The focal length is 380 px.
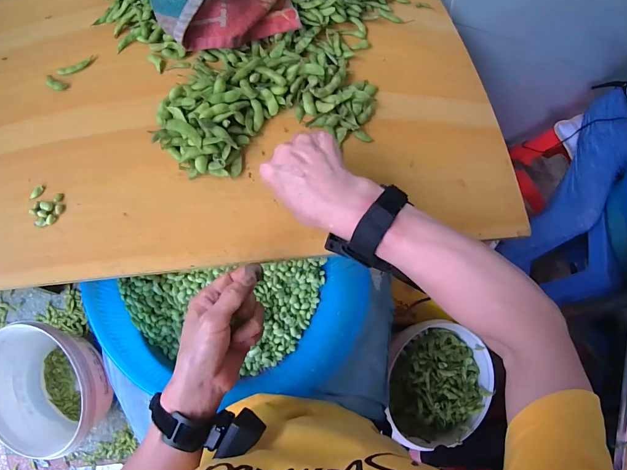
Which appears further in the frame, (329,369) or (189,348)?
(329,369)

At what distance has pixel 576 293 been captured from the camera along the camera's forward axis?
3.247ft

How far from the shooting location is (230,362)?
1.046 ft

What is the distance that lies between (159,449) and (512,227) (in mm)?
506

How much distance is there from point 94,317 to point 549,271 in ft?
5.584

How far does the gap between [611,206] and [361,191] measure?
1019 millimetres

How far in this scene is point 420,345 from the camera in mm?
878

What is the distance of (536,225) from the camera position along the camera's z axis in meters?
1.133

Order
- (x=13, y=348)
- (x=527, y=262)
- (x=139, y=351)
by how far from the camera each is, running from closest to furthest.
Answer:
(x=139, y=351) < (x=13, y=348) < (x=527, y=262)

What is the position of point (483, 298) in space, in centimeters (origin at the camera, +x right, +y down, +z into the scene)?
(12.7, 4.5, 25.8)

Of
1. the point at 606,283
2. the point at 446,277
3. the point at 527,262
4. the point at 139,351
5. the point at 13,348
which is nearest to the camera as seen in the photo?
the point at 446,277

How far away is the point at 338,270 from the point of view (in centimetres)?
62.8

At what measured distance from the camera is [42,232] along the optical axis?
339mm

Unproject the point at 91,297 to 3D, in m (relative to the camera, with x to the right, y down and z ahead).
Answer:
(-0.308, 0.083, 0.456)

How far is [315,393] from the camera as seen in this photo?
49.5 cm

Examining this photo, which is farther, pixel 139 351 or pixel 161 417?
pixel 139 351

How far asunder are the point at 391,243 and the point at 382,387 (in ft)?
1.182

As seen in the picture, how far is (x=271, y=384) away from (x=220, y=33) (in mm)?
486

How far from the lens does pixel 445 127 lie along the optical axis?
495 millimetres

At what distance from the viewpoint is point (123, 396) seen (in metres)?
0.496

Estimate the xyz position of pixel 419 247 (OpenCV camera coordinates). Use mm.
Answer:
(82, 9, 284)

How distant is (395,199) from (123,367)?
40.2 centimetres

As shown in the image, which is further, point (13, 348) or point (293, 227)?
point (13, 348)
